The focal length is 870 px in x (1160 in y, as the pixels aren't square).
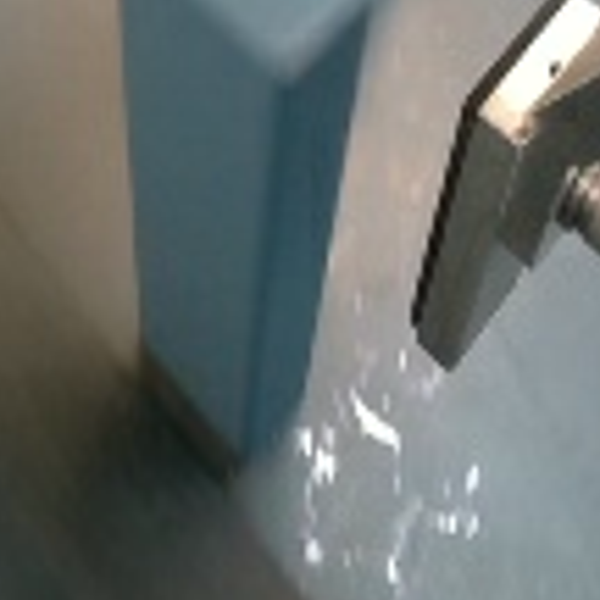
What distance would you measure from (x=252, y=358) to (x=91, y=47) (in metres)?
0.116

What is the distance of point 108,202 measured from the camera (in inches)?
9.14

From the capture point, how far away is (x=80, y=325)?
0.689 ft

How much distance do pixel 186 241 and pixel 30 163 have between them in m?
0.089

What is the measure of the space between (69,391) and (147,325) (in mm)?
27

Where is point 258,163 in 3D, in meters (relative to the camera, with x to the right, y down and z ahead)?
(-0.007, -0.016, 0.137)

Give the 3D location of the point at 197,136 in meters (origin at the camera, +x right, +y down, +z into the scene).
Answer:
(-0.018, -0.021, 0.145)

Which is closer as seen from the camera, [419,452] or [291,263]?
[291,263]

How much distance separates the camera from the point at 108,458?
172 millimetres

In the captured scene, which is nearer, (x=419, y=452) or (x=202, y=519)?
(x=202, y=519)

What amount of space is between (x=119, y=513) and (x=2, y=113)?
117 millimetres

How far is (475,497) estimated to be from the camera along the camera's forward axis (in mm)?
209

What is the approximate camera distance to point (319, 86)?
133 mm

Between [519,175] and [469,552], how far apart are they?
110 millimetres

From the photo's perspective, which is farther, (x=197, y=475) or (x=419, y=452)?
(x=419, y=452)

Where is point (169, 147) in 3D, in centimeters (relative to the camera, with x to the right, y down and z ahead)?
(-2.3, -2.0, 15.2)

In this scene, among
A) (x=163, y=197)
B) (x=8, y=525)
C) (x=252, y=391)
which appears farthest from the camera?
(x=252, y=391)

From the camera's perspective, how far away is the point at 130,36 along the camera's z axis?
14.3cm

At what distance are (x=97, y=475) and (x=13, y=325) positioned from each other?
0.035 metres

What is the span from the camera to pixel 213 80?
5.27 inches

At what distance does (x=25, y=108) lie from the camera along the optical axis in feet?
0.796

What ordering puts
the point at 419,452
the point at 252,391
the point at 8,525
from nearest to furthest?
the point at 8,525 < the point at 252,391 < the point at 419,452

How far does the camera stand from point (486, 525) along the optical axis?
8.13 inches
